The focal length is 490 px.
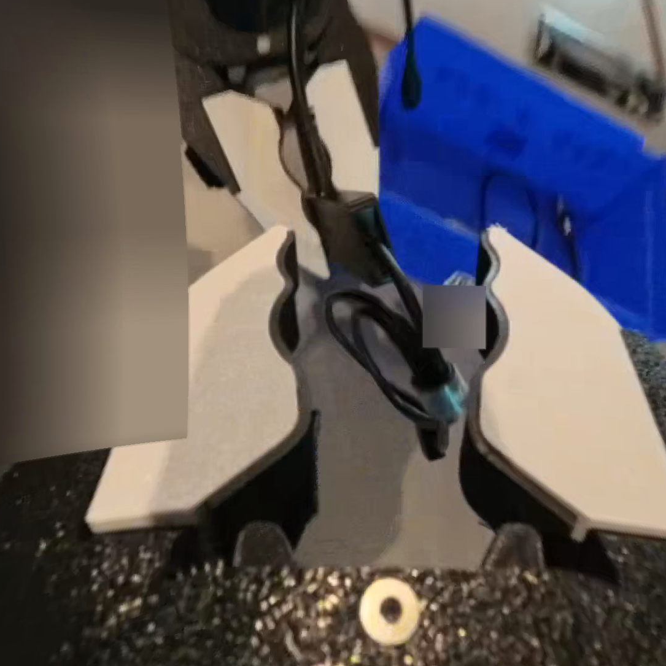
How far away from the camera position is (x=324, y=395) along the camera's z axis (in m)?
0.375

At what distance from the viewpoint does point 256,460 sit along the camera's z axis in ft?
0.239

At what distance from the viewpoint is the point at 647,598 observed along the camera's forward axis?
0.181 feet

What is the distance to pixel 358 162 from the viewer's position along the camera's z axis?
0.216 metres

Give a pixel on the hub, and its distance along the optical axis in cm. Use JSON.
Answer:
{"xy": [344, 228], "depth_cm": 16.4}

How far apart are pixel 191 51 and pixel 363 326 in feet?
0.740

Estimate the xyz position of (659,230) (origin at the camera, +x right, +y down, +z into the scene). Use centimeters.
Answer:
(29.8, -9.4, 40.8)

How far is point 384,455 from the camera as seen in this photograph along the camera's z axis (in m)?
0.373

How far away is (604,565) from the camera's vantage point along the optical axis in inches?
2.37

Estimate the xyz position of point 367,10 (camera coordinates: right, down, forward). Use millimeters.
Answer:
(42, -370, 519)

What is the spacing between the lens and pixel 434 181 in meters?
0.469

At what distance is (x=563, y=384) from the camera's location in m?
0.079

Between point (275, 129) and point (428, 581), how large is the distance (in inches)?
7.66

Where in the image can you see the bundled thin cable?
[389, 348]
